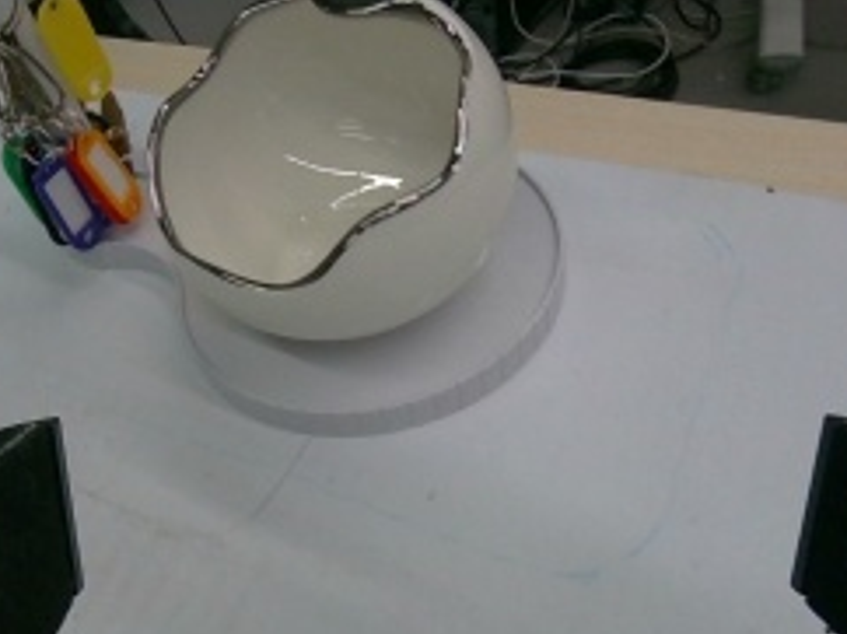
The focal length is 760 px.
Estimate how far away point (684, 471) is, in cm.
26.0
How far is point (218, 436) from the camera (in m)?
0.307
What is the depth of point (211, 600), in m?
0.266
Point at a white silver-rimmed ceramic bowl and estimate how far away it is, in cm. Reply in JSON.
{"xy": [330, 145], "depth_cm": 32.0}
